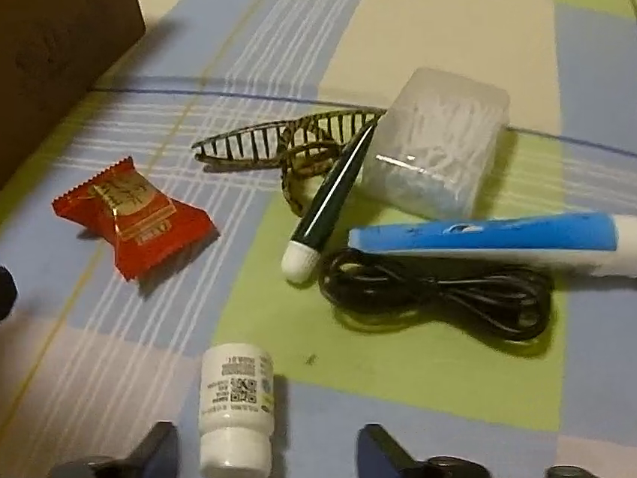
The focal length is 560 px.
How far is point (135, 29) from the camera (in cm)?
37.4
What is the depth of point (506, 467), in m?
0.187
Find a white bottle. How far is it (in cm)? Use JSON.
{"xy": [236, 417], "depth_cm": 18.8}
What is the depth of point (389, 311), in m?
0.226
